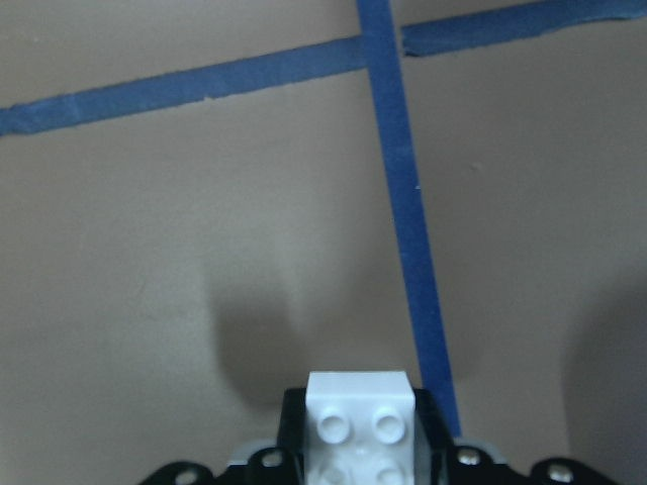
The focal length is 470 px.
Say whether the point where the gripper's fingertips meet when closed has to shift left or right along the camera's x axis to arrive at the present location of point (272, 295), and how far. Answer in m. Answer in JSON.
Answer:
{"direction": "left", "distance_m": 0.032}

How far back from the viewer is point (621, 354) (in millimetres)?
169

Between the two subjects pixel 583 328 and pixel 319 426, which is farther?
pixel 583 328

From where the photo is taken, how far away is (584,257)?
6.55 inches

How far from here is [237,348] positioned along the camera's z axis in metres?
0.173

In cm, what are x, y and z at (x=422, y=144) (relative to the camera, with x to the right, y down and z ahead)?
(3.3, -3.4, 16.3)

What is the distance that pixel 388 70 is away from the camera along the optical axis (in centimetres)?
16.0

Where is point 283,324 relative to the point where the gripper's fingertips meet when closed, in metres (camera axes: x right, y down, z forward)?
(-0.028, -0.028, 0.012)

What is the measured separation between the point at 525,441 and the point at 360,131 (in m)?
0.128

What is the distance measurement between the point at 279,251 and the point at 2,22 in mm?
126

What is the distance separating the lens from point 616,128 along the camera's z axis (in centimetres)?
16.2

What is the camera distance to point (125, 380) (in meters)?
0.176

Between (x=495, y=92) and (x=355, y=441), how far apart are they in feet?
0.407

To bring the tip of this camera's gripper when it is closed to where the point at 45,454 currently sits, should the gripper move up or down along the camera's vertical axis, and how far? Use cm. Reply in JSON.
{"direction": "down", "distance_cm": 2.3}

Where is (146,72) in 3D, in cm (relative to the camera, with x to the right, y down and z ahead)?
(-6.3, -6.0, 16.3)

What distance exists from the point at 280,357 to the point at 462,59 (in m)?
0.124

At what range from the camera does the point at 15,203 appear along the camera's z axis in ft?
0.560

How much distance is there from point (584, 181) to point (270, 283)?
0.117 meters

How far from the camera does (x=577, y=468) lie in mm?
104

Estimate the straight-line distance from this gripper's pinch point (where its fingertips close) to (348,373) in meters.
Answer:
0.014

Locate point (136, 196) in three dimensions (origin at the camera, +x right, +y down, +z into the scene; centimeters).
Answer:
(-6.9, -1.7, 16.9)

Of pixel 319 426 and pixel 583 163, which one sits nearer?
pixel 319 426

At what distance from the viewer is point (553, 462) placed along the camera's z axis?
0.350 feet

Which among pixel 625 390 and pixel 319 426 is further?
pixel 625 390

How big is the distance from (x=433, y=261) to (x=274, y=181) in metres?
0.063
